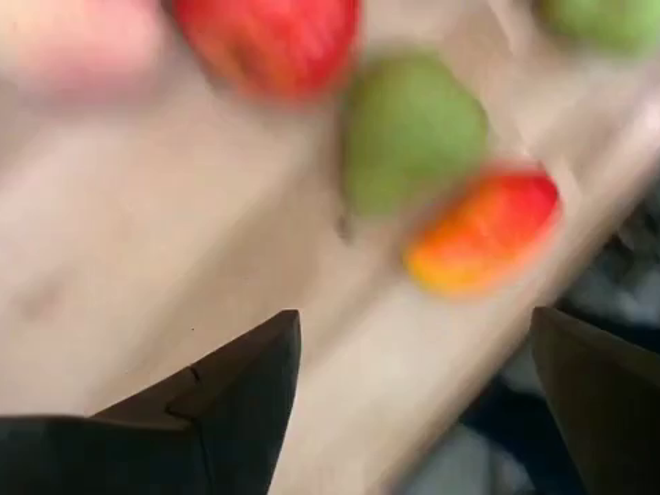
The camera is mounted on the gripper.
<question>Depth of the point at (382,153) from the viewer (m)?</question>
<answer>0.230 meters</answer>
<question>Say the depth of the point at (377,464). Measure in m.</question>
<answer>0.347 meters</answer>
<question>Which is nearest the camera out of the point at (337,48) and the point at (217,464)?</question>
<answer>The point at (217,464)</answer>
<question>Depth-wise, which is further back, the point at (406,418) or the point at (92,147)?</question>
<answer>The point at (406,418)</answer>
<question>Let me know the depth of the point at (336,183). Measure in m.</question>
<answer>0.276 meters</answer>
<question>Distance between the point at (336,183) and the point at (337,48) please
Measure in m.</question>
<answer>0.098 meters</answer>
